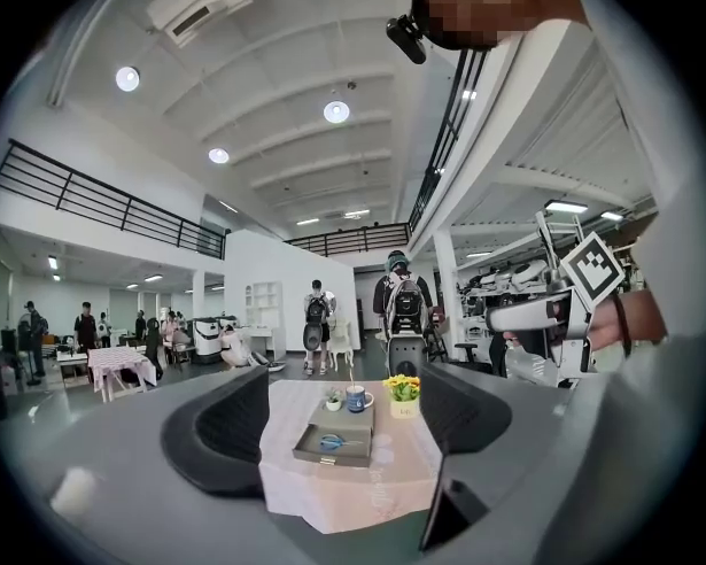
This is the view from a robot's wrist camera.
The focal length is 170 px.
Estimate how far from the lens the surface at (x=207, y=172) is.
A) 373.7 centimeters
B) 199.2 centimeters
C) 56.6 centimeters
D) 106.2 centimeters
A
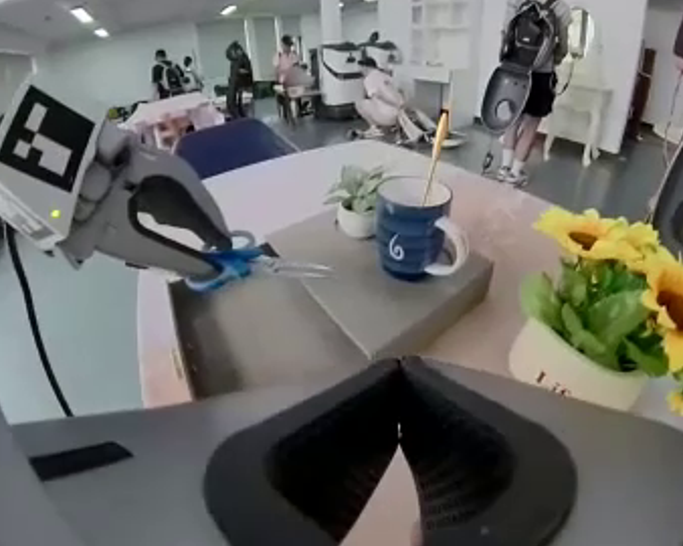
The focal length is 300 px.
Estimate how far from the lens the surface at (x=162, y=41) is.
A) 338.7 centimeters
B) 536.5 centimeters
B
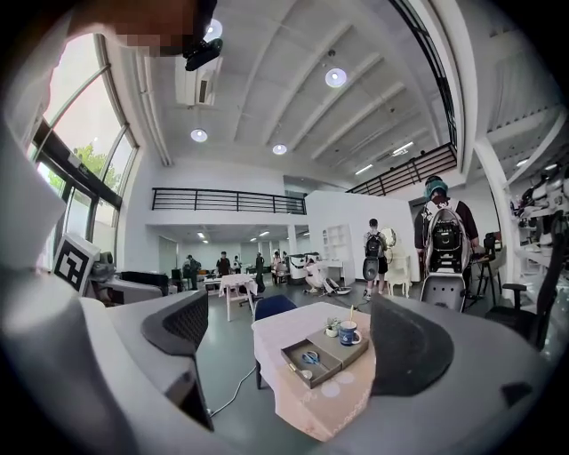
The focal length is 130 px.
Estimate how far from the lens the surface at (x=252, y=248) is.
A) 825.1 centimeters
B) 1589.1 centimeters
A
